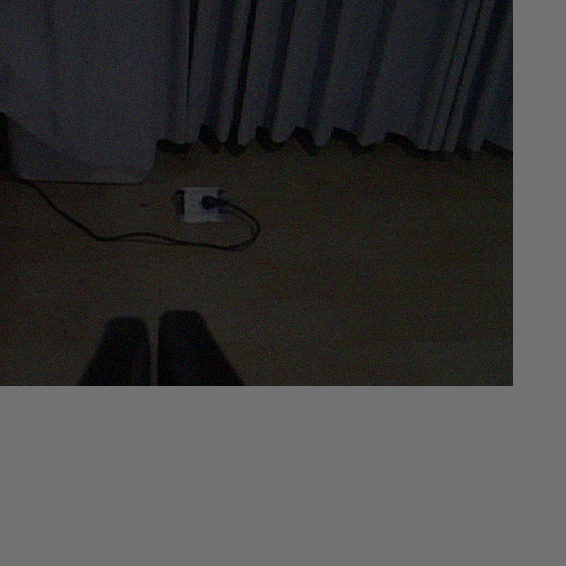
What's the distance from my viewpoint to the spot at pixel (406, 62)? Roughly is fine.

211 centimetres.

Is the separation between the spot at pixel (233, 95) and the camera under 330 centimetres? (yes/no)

Yes.

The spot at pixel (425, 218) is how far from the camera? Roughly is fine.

199 centimetres.

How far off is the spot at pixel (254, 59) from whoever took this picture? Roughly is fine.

199 centimetres.

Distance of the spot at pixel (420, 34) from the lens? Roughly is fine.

208 centimetres.

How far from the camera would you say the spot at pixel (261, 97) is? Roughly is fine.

206 centimetres.

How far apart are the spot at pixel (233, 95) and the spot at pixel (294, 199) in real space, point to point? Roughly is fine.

31 centimetres.

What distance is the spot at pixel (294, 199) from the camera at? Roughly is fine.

195 centimetres.

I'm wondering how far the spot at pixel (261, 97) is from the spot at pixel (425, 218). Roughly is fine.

49 centimetres.

